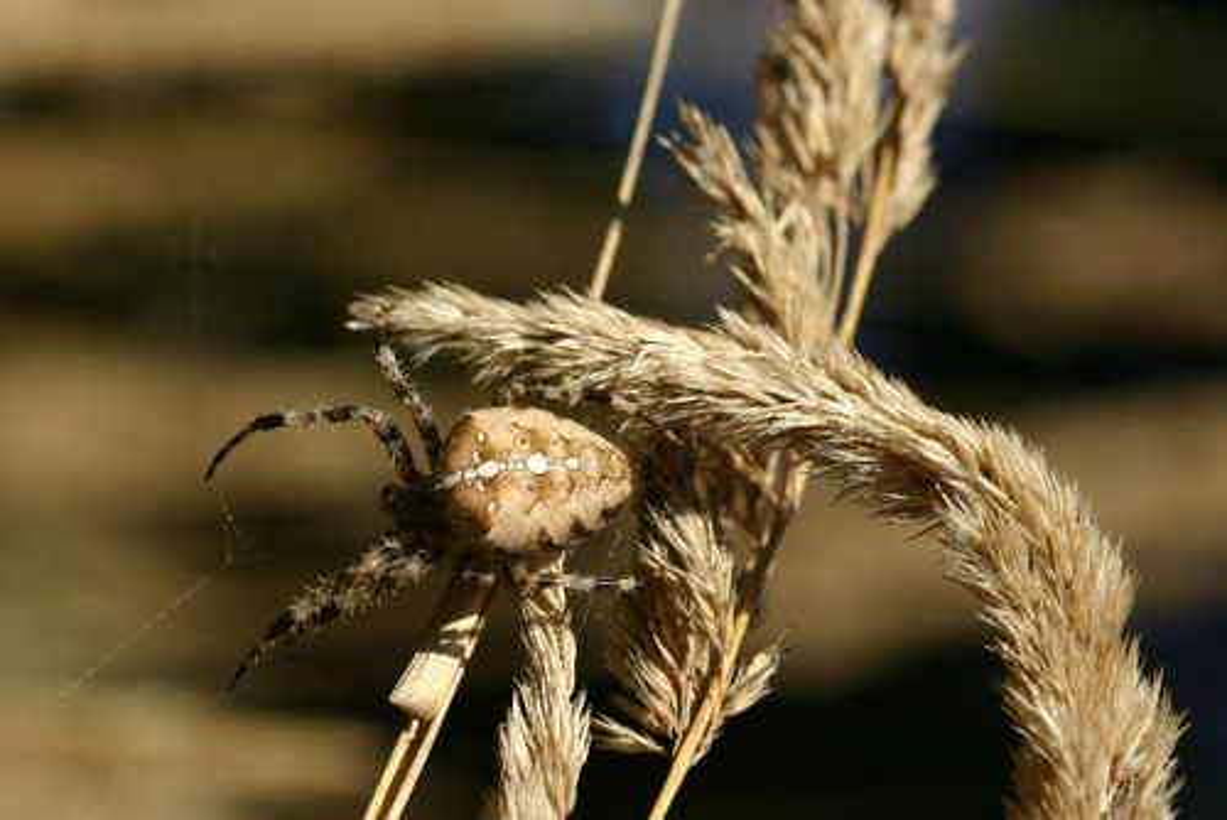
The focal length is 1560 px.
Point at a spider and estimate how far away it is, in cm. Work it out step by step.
Pixel: (462, 502)
Edge pixels: (207, 477), (629, 462)
Size in the image = √((629 − 207)² + (477 − 462)²) = 422 px
Real size ≈ 2.9 cm
Distance from the camera = focal length × real size ÷ size in the image = 1560 × 2.9 ÷ 422 = 10.7 cm
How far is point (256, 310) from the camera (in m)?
0.154
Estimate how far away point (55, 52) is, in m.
0.160
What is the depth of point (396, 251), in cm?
16.0
